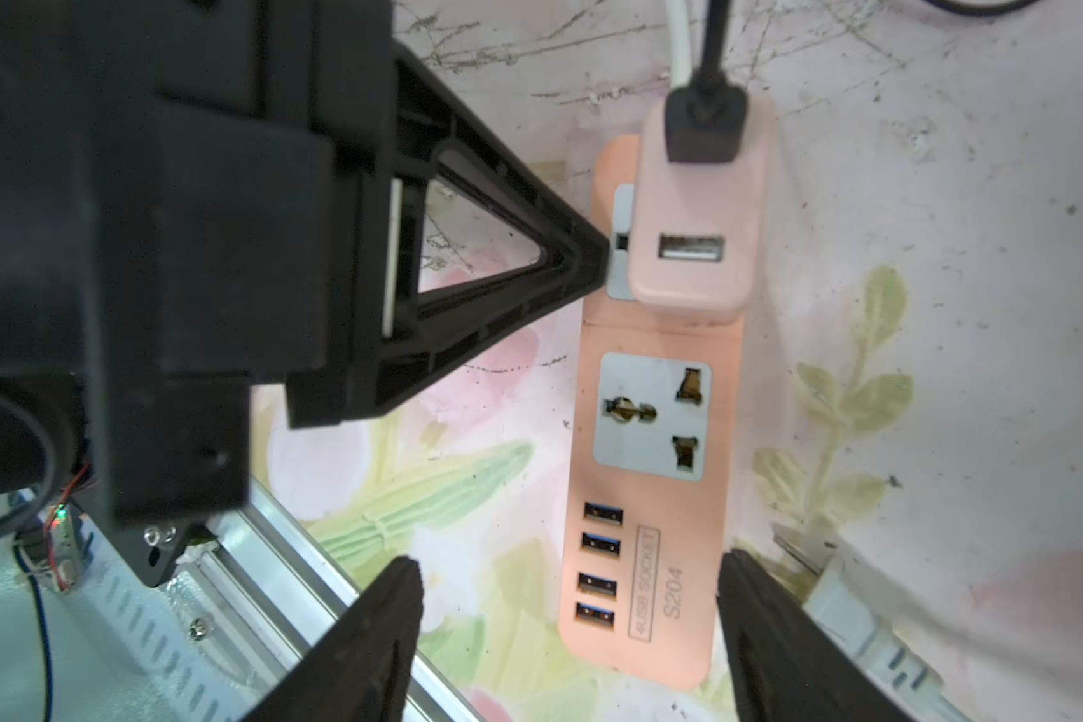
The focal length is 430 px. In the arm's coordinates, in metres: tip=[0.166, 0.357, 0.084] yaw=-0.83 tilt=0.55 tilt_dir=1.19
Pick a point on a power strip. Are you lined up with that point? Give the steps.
Power strip: at (647, 553)
Spot straight below the gripper: (601, 504)
Error right in the image ≈ 0.015 m
Error up in the image ≈ -0.013 m
Image right, in the arm's axes = (cos(yaw), sin(yaw)) = (cos(-0.83), sin(-0.83)) = (0.675, -0.738)
Image up, in the arm's axes = (-sin(yaw), cos(yaw)) = (0.738, 0.675)
Move = error right * image right + error up * image up = 0.015 * (0.675, -0.738) + (-0.013) * (0.738, 0.675) = (0.001, -0.020) m
Goal = tip + move = (0.166, 0.357) + (0.001, -0.020) = (0.167, 0.337) m
Length of the move = sqrt(0.001^2 + (-0.020)^2) = 0.02002 m
Lined up (within 0.02 m)? 0.02002 >= 0.02, so no
